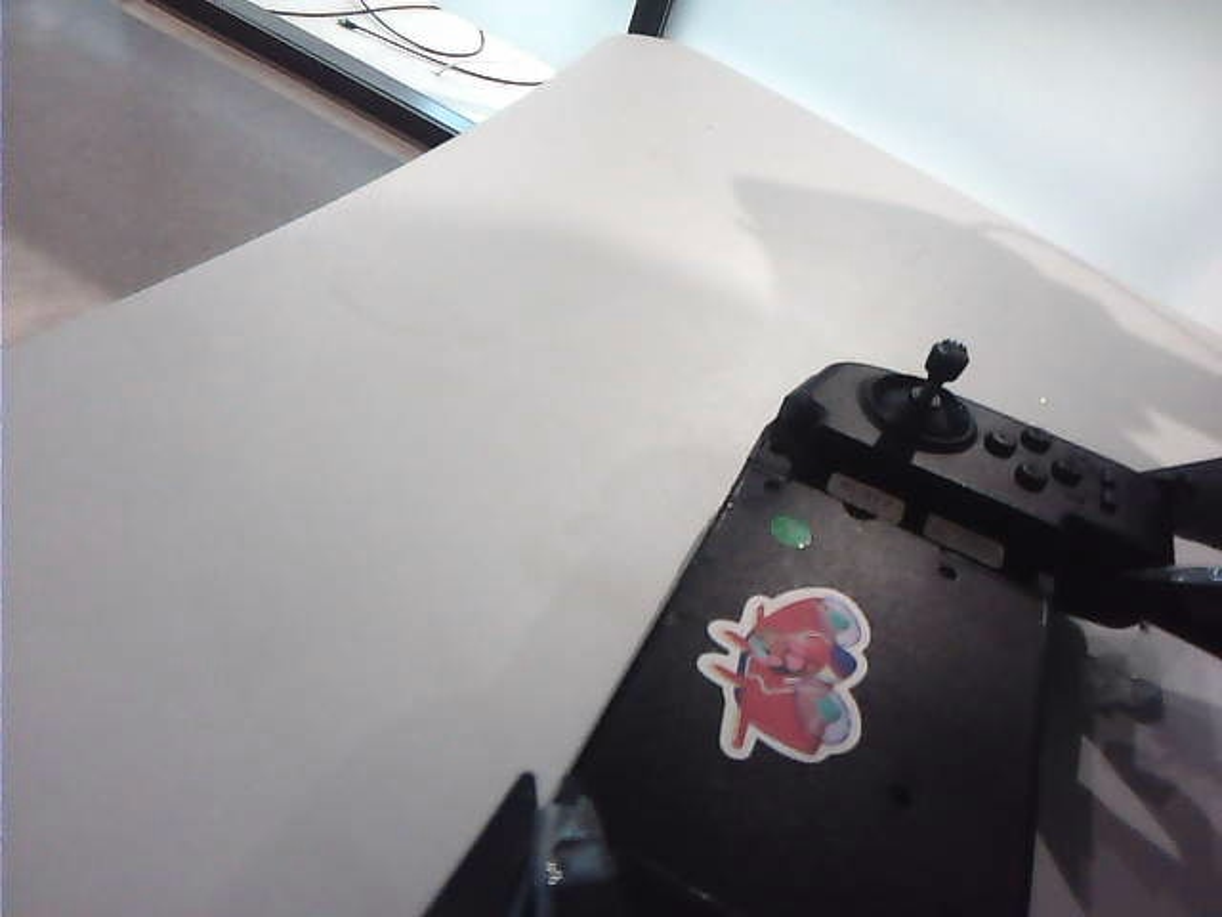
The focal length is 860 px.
Operator: To put the remote control dead centre, is aiming the camera a bit more to the left the correct fix?
Robot: no
Operator: Would shoving the remote control rightward bring it closer to the middle of the picture?
Robot: no
